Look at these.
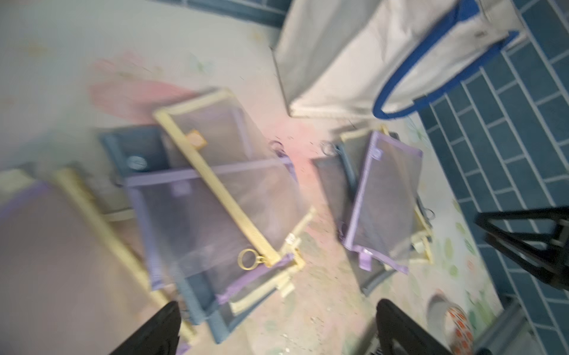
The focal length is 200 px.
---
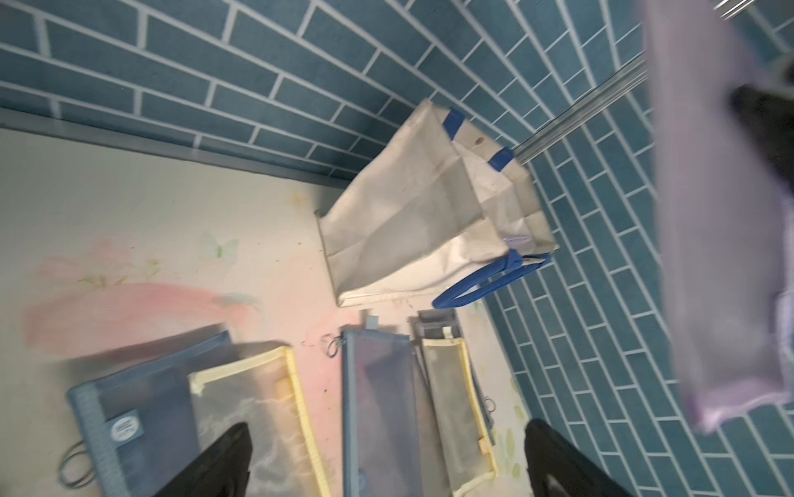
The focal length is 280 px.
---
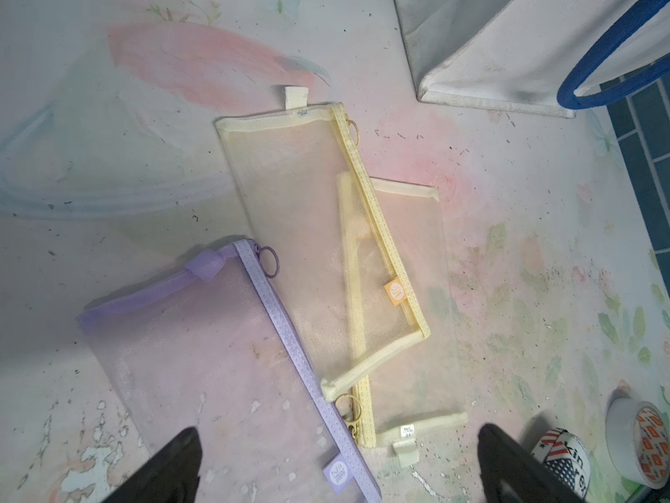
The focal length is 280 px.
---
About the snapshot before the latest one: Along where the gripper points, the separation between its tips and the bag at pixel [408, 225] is 27.3 cm.
